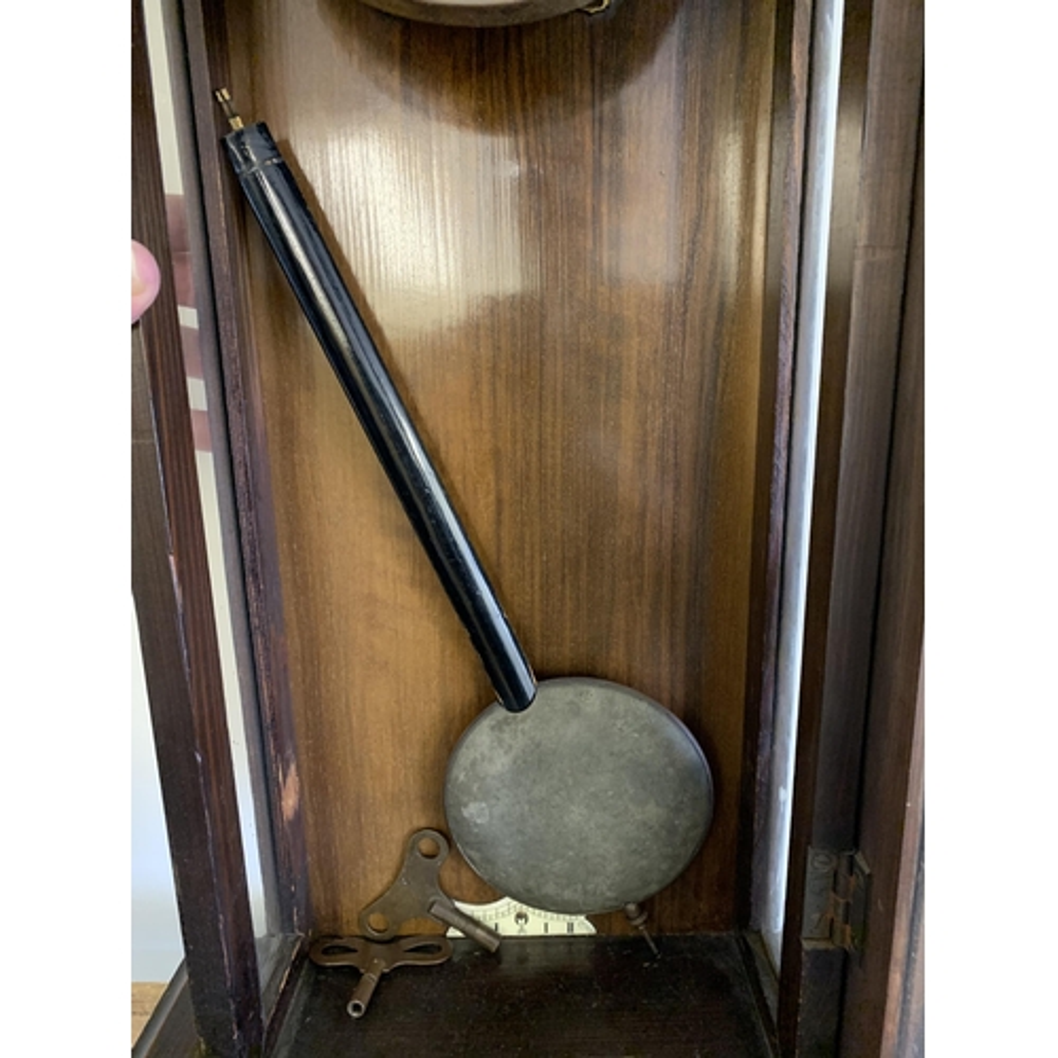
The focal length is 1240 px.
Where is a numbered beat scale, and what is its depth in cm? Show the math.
Position in the image: (523, 921)
Edge pixels: (453, 902), (593, 927)
Span in the image = √((593 - 453)² + (927 - 902)²) = 142 px
True span ≈ 7.0 cm
Depth = focal length · true span / span in the image = 1240 · 7.0 / 142 = 61.1 cm
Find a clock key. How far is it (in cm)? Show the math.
Position in the image: (377, 959)
Edge pixels: (316, 963), (451, 949)
Span in the image = √((451 - 316)² + (963 - 949)²) = 136 px
True span ≈ 6.5 cm
Depth = focal length · true span / span in the image = 1240 · 6.5 / 136 = 59.3 cm
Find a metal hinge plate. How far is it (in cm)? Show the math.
Position in the image: (836, 898)
Edge pixels: (834, 851), (838, 946)
Span in the image = √((838 - 834)² + (946 - 851)²) = 95 px
True span ≈ 3.8 cm
Depth = focal length · true span / span in the image = 1240 · 3.8 / 95 = 49.6 cm
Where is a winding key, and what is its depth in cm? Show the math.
Position in the image: (422, 896)
Edge pixels: (396, 881), (498, 942)
Span in the image = √((498 - 396)² + (942 - 881)²) = 119 px
True span ≈ 5.8 cm
Depth = focal length · true span / span in the image = 1240 · 5.8 / 119 = 60.4 cm
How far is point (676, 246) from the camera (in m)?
0.546
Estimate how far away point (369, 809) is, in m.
0.604
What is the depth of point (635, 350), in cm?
55.7
